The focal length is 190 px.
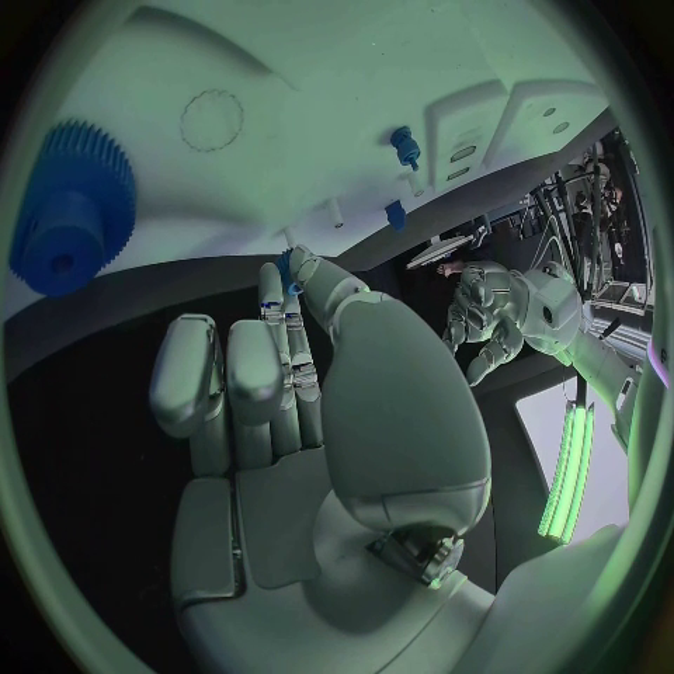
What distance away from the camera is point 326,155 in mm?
87

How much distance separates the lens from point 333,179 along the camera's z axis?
112 millimetres

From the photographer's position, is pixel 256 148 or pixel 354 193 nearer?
pixel 256 148

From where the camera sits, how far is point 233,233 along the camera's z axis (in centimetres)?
11.5

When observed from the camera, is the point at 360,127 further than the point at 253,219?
No

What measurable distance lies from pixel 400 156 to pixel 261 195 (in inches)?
3.40

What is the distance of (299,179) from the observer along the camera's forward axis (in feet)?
0.321

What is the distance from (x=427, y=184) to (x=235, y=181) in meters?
0.189

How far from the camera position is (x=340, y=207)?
0.508 ft

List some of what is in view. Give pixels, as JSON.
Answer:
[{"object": "blue gear", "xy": [72, 204]}]

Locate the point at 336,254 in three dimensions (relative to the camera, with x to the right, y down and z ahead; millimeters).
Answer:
(7, -111, 307)

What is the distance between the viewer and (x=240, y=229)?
116 mm

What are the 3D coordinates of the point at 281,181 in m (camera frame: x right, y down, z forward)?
(-0.029, -0.071, 0.093)

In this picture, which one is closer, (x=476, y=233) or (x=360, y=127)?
(x=360, y=127)

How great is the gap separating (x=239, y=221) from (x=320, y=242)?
123 mm

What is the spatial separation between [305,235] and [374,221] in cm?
9.5

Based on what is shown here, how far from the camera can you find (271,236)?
14.8 centimetres

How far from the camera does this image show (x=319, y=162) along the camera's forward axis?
9.1 cm
